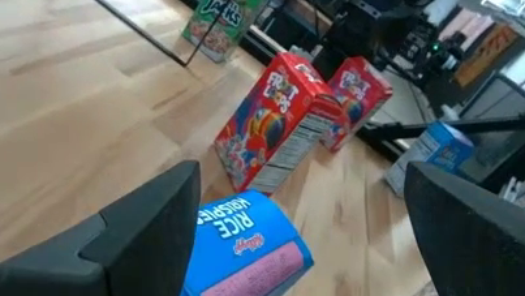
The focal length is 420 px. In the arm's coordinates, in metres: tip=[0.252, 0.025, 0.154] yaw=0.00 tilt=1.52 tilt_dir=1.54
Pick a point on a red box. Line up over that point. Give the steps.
Red box: pixel (285, 115)
Spot straight below the gripper: (215, 291)
Gap right in the image ≈ 0.055 m
Gap up in the image ≈ 0.247 m
Image right, in the arm's axes = (cos(yaw), sin(yaw)) = (cos(0.00), sin(0.00)) = (1.000, 0.000)
Image up, in the arm's axes = (-sin(yaw), cos(yaw)) = (0.000, 1.000)
Move = gap right × image right + gap up × image up = 0.055 × (1.000, 0.000) + 0.247 × (0.000, 1.000) = (0.055, 0.247) m
New position = tip + move = (0.252, 0.025) + (0.055, 0.247) = (0.307, 0.272) m
Distance to move = √(0.055² + 0.247²) = 0.253 m
Lined up before moving (within 0.02 m)? 0.253 ≥ 0.02, so no
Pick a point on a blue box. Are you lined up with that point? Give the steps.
Blue box: pixel (250, 260)
Spot straight below the gripper: (215, 291)
Gap right in the image ≈ 0.011 m
Gap up in the image ≈ 0.018 m
Image right, in the arm's axes = (cos(yaw), sin(yaw)) = (cos(0.00), sin(0.00)) = (1.000, 0.000)
Image up, in the arm's axes = (-sin(yaw), cos(yaw)) = (0.000, 1.000)
Move = gap right × image right + gap up × image up = 0.011 × (1.000, 0.000) + 0.018 × (0.000, 1.000) = (0.011, 0.018) m
New position = tip + move = (0.252, 0.025) + (0.011, 0.018) = (0.263, 0.043) m
Distance to move = √(0.011² + 0.018²) = 0.021 m
Lined up (within 0.02 m)? 0.021 ≥ 0.02, so no
